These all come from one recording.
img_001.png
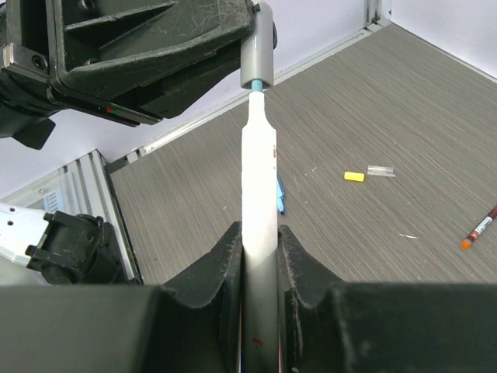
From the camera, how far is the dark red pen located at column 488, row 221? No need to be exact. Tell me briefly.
The depth is 44 cm.
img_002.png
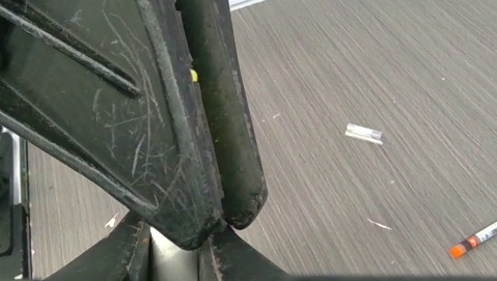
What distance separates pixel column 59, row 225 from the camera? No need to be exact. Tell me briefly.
About 51 cm.
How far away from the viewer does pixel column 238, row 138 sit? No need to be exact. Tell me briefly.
The depth is 11 cm.
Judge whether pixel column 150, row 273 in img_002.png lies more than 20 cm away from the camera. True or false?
False.
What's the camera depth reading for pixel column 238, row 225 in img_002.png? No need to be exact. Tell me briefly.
11 cm, roughly.
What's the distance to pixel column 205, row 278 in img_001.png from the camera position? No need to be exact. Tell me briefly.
Its depth is about 9 cm.
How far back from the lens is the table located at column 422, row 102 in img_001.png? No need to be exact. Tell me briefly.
It's roughly 60 cm from the lens.
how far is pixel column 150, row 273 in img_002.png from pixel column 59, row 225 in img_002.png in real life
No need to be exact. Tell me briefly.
It's about 46 cm.
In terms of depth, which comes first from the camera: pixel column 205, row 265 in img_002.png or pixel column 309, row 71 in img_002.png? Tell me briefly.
Should be pixel column 205, row 265 in img_002.png.
